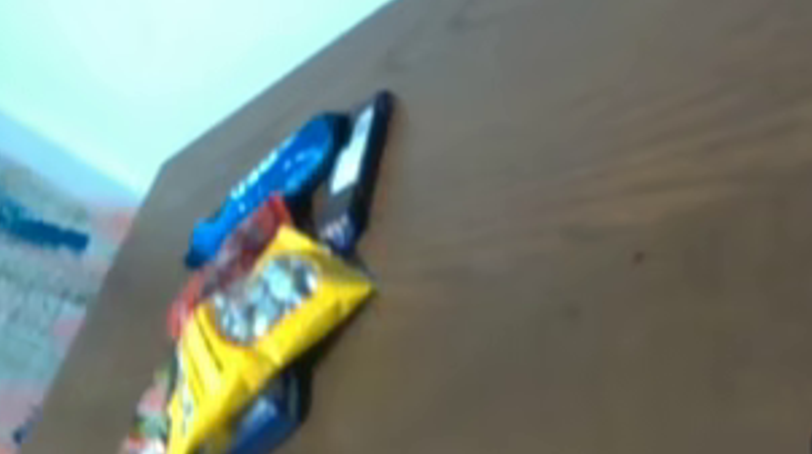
Q: Sanity check: how long is the yellow packet located at (275, 310) really?
A: Around 135 millimeters long.
Q: depth from camera for the yellow packet located at (275, 310)
A: Its depth is about 523 millimeters.
